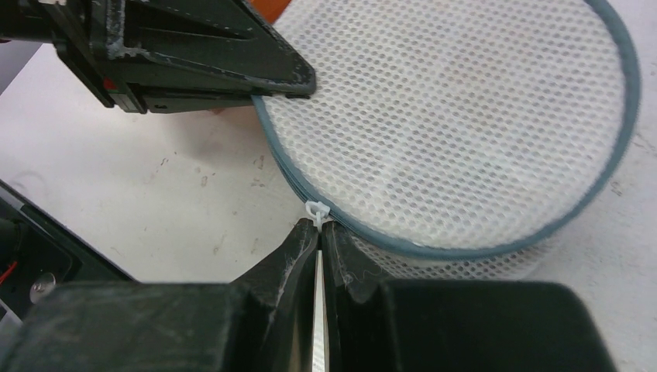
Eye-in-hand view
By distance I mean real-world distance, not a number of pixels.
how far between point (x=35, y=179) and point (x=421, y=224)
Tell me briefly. Close to 48.2 centimetres.
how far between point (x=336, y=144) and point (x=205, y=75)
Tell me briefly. Close to 6.1 centimetres.
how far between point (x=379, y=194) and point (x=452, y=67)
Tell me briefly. Close to 6.6 centimetres.
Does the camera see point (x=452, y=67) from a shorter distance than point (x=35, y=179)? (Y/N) Y.
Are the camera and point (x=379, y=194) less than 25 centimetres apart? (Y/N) Y.
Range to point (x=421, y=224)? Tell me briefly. It's roughly 12.7 centimetres from the lens.
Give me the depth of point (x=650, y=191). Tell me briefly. Maybe 21.9 centimetres.
